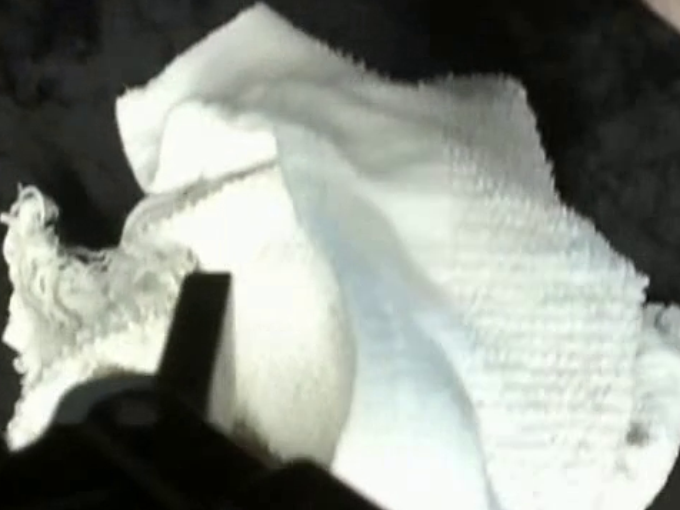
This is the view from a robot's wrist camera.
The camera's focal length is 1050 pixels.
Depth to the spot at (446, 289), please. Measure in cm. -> Roughly 29.2 cm.
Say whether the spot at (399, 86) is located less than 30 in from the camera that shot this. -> Yep.
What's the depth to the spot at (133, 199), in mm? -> Roughly 366 mm.
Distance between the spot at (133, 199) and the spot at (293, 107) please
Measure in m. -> Roughly 0.084 m.
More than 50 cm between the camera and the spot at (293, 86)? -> Nope.
